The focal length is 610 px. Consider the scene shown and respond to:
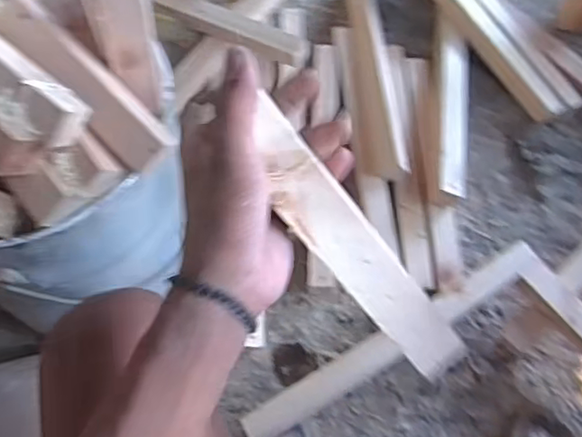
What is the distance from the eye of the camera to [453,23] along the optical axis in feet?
3.34

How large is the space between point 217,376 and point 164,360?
3.4cm

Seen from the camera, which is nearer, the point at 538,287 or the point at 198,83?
the point at 538,287

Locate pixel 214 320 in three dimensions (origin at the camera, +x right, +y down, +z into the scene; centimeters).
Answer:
(-4.0, 5.3, 31.4)

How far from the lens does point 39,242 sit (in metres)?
0.52

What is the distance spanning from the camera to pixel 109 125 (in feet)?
1.64

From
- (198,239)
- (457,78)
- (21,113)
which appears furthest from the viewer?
(457,78)

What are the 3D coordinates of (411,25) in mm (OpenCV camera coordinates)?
(221, -352, 1101)

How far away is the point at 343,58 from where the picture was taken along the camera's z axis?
1004 millimetres

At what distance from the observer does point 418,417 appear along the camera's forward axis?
2.566ft

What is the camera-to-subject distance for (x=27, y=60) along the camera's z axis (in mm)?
490

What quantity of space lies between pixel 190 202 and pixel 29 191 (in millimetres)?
232

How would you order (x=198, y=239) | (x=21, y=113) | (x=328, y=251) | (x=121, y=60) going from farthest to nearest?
(x=121, y=60)
(x=21, y=113)
(x=328, y=251)
(x=198, y=239)

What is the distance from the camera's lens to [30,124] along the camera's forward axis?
468mm

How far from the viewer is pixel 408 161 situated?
0.90 meters

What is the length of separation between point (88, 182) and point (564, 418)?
0.65 m

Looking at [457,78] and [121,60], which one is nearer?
[121,60]

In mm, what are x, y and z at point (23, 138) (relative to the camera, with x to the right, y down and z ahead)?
(-203, -60, 463)

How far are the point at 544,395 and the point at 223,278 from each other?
0.64 metres

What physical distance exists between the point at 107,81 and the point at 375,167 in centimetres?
48.7

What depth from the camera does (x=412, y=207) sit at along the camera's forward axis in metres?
0.88

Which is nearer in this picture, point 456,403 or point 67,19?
point 67,19

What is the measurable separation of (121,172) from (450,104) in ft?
1.93
